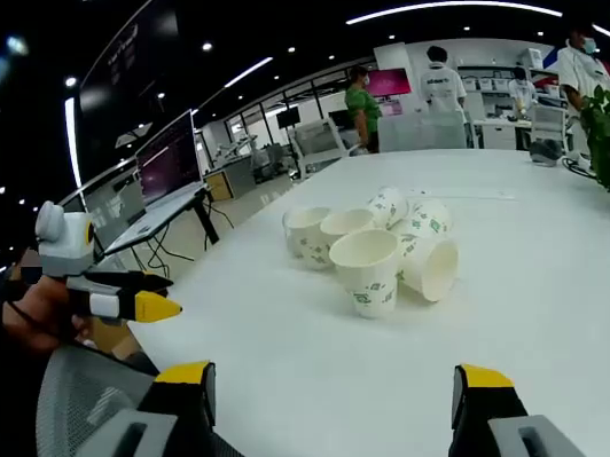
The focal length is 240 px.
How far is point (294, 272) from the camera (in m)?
0.401
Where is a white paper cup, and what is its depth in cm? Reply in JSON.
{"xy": [366, 257], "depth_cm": 27.8}
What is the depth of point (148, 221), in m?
0.526
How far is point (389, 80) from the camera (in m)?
2.378
